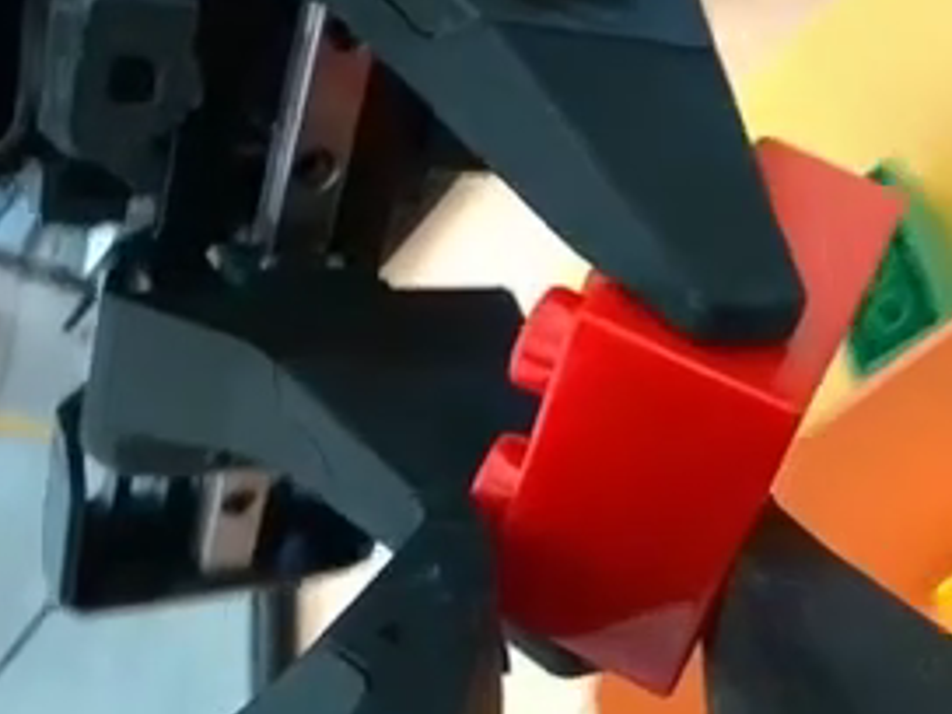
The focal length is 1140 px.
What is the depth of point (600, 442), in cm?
9.0
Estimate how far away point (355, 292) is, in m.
0.156
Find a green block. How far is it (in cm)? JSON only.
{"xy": [915, 299], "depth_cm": 30.8}
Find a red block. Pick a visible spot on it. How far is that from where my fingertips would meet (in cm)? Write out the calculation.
Where the fingertips would meet: at (604, 549), depth ≈ 11.0 cm
Red block: at (617, 495), depth ≈ 9.1 cm
Forward = object depth - fingertip depth = 9.1 - 11.0 = -1.9 cm
Right of the fingertips ≈ -0.1 cm
Down from the fingertips ≈ -0.7 cm
Total distance = sqrt(forward^2 + right^2 + down^2) = sqrt((-1.9)^2 + (-0.1)^2 + (-0.7)^2) = 2.0 cm
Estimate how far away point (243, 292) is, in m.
0.149
